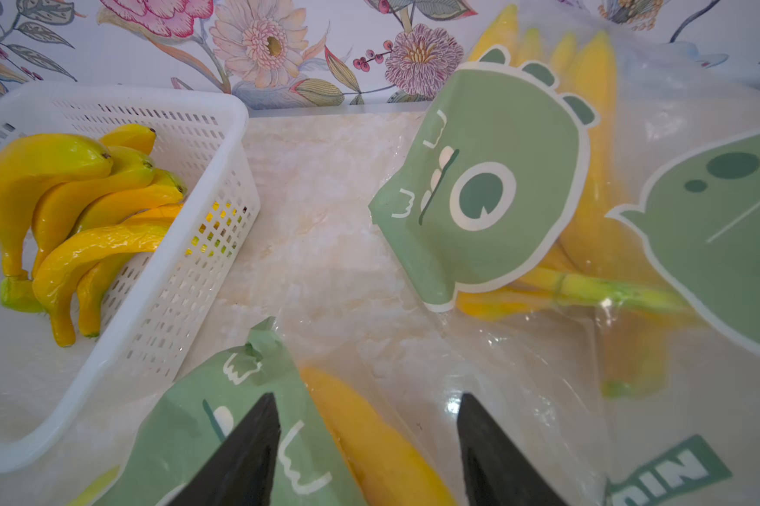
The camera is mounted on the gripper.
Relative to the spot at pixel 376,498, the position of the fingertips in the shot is higher.
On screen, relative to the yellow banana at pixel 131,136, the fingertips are lower.
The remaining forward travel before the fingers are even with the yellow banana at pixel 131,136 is 24.0 cm.
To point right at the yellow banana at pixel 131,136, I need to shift 24.1 cm to the left and 5.2 cm up.
